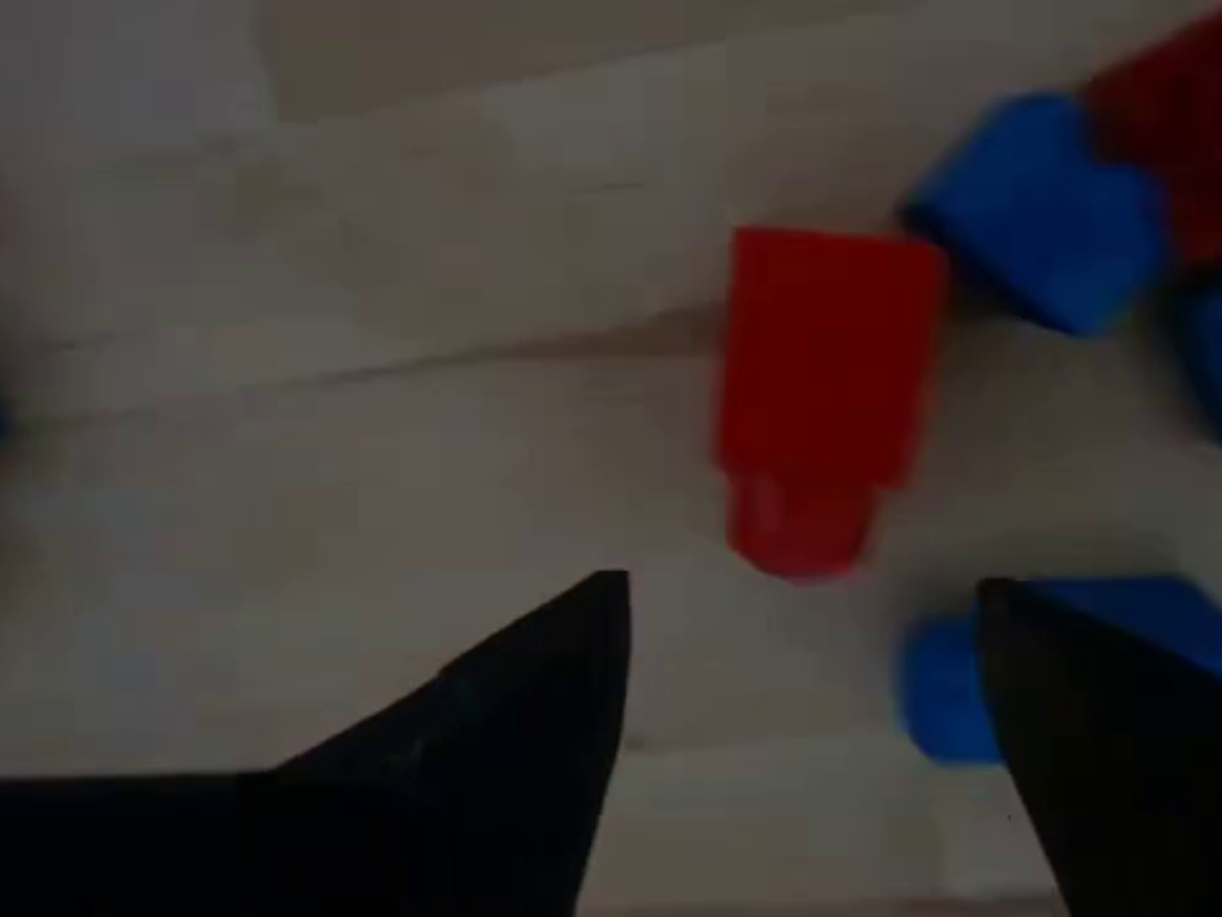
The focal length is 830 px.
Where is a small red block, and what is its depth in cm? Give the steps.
Position in the image: (821, 383)
Endpoints: (808, 578), (842, 236)
Span in pixels = √((842 − 808)² + (578 − 236)²) = 344 px
Physical span ≈ 5.5 cm
Depth = focal length × physical span ÷ span in pixels = 830 × 5.5 ÷ 344 = 13.3 cm
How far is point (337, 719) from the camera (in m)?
0.185
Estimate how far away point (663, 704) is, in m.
0.177
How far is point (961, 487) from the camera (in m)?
0.159
